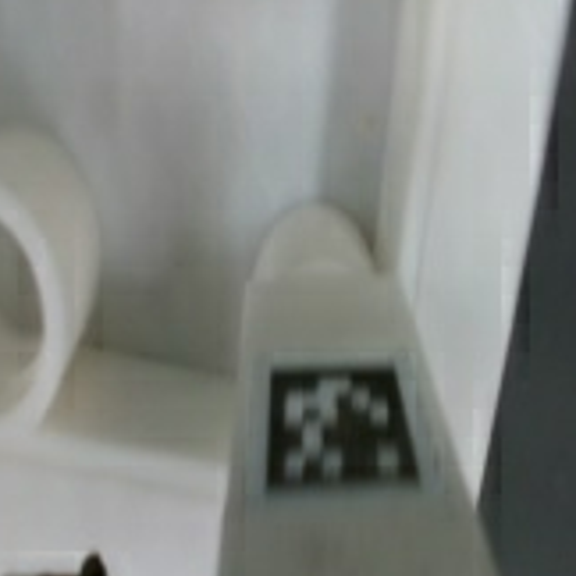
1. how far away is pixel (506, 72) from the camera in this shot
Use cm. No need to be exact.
11 centimeters
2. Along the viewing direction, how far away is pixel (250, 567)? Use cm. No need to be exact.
6 centimeters
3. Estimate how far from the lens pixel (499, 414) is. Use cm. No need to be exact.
15 centimeters
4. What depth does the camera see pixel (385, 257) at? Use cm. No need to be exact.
12 centimeters
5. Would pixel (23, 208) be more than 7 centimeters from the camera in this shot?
yes
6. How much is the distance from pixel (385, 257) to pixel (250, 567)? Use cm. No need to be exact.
7 centimeters
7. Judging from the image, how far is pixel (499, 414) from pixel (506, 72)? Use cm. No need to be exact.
6 centimeters
